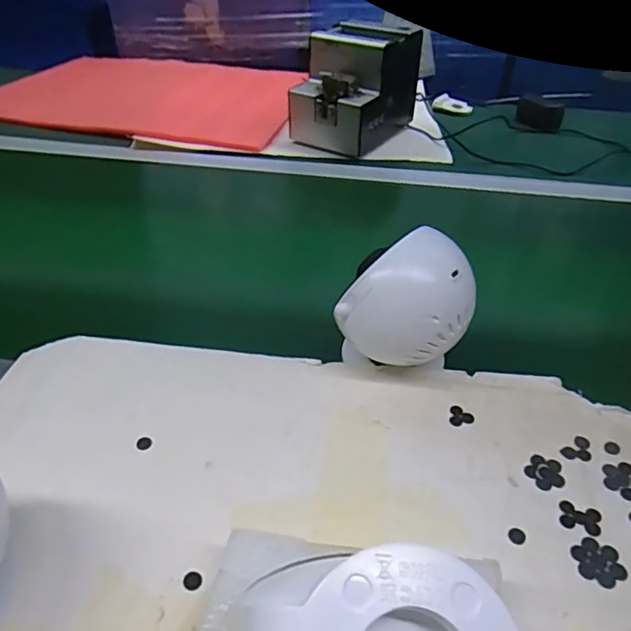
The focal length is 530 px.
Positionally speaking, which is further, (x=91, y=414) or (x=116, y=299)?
(x=116, y=299)

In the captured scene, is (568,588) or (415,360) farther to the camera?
(415,360)

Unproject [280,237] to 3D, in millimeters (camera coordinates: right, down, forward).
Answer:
(-87, -194, 1317)

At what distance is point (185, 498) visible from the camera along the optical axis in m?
0.350

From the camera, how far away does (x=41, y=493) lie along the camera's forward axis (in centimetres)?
34.0

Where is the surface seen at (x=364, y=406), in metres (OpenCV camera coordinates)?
(0.038, 0.070, 0.409)

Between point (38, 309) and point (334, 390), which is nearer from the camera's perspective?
point (334, 390)

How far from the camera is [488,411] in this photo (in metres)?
0.406

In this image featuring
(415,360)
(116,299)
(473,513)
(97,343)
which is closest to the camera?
(473,513)

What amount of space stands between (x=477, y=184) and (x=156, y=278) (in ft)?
2.580

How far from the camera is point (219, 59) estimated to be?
43.72 inches

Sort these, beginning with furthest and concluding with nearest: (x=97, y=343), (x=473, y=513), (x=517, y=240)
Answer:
(x=517, y=240)
(x=97, y=343)
(x=473, y=513)

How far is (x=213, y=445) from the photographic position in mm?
381

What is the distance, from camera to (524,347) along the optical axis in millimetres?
1423

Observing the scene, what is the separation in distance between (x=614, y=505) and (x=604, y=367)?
3.552 ft

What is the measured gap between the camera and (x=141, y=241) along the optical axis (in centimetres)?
119.1

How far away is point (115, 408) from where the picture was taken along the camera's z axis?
397 millimetres

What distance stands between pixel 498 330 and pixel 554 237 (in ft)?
0.946

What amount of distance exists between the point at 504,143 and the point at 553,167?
8.4 cm

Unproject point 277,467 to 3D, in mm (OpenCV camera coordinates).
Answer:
(-27, 106, 371)

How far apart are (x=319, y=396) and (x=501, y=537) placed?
0.159 m

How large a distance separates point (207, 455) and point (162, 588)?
0.304 ft

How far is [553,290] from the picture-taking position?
1.339m
